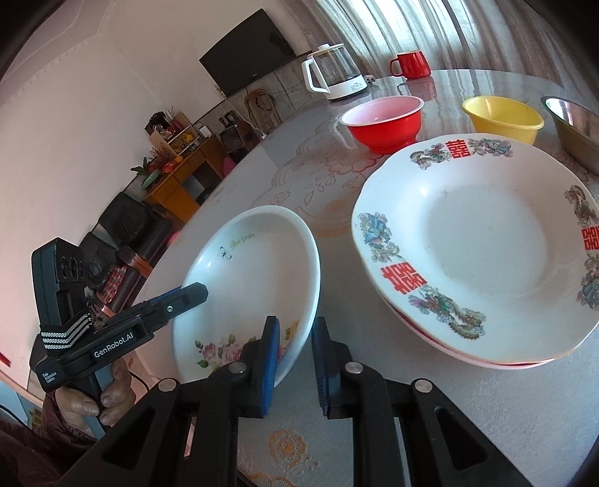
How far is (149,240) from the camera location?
2.188 meters

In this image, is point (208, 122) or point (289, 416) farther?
point (208, 122)

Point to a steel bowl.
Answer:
[572,127]

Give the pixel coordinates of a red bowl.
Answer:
[383,120]

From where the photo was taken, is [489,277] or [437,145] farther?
[437,145]

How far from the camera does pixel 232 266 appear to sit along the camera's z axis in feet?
0.633

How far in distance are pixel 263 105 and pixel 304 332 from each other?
8.143ft

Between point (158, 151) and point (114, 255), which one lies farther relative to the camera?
point (158, 151)

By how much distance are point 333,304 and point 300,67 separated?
7.196 feet

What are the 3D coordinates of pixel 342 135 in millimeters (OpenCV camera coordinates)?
(83, -219, 350)

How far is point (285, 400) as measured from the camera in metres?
0.136

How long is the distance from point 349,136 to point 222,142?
2.731 meters

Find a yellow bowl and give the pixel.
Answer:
(502,118)

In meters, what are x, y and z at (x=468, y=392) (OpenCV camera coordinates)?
(0.095, 0.071, 0.083)

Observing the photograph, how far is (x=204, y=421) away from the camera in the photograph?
50 mm

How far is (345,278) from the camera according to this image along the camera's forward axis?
0.573 ft

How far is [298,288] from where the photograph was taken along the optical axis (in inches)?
5.35

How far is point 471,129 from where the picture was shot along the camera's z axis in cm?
20.5

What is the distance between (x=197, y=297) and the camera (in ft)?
0.605

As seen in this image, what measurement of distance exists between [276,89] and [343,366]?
95.46 inches
